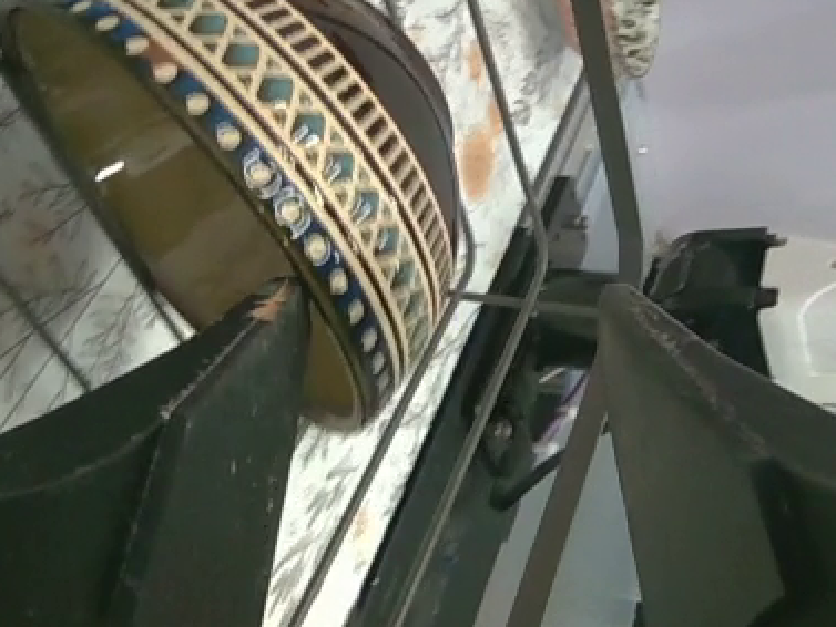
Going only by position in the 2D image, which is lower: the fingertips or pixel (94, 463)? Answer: pixel (94, 463)
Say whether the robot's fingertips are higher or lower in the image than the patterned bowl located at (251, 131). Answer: lower
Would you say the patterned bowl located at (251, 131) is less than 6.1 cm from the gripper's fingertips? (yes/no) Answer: yes
